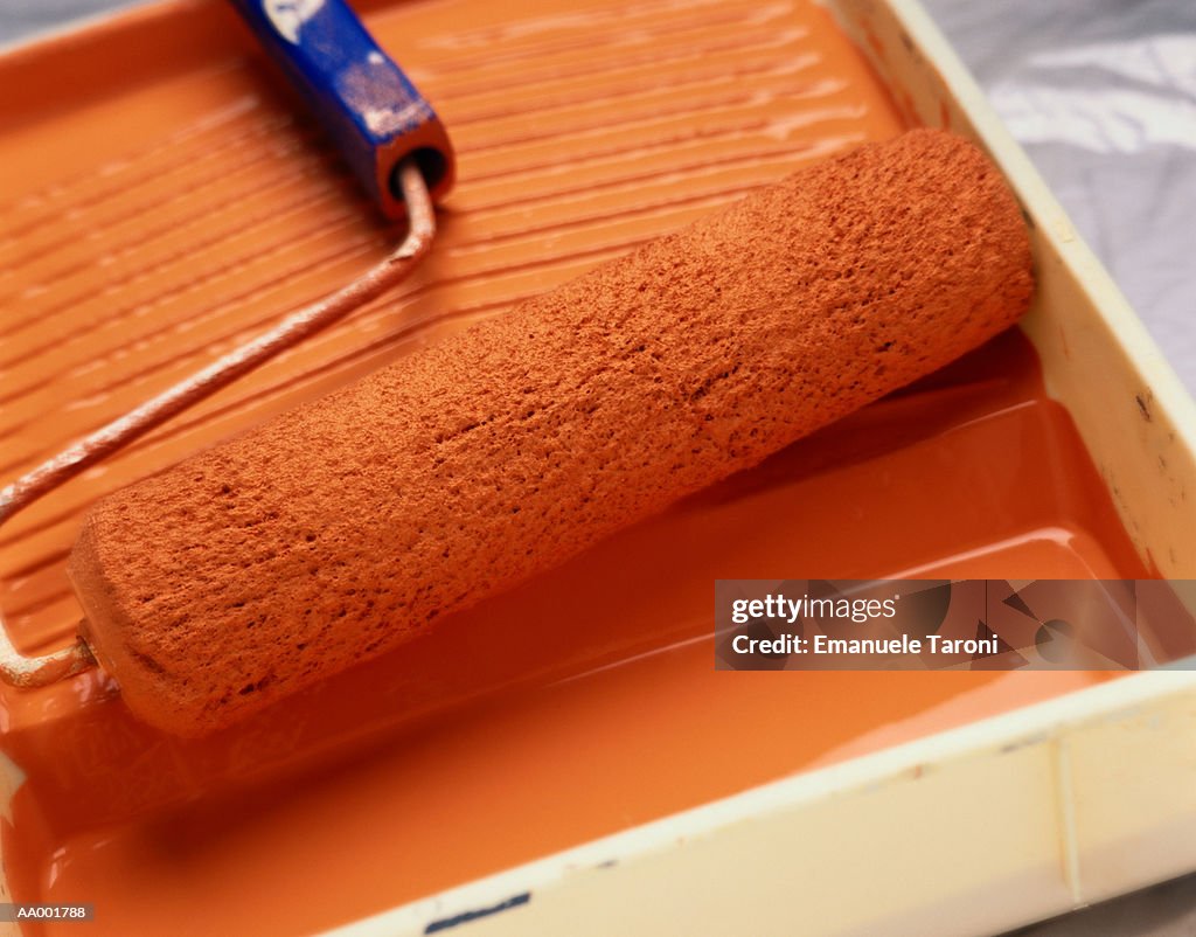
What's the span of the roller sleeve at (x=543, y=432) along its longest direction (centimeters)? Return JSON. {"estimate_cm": 22.0}
